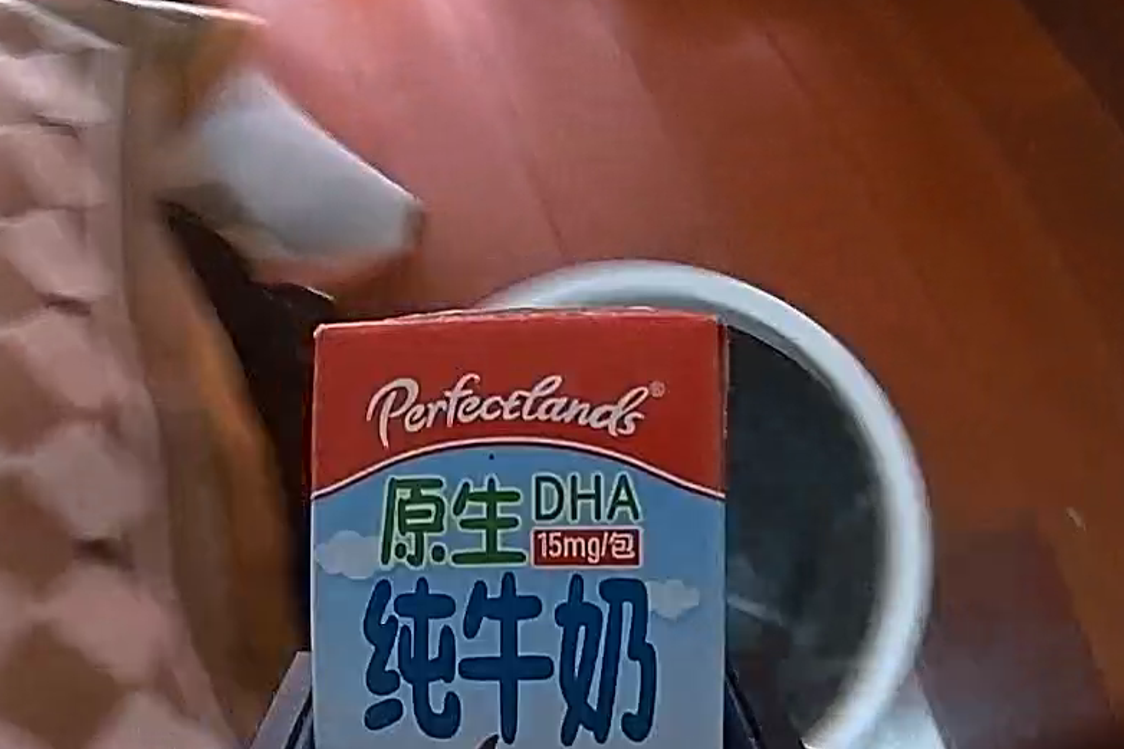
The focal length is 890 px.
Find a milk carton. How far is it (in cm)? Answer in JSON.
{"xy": [519, 480], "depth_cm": 10.5}
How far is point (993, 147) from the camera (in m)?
0.63
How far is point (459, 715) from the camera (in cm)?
10.4
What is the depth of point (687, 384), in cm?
10.5
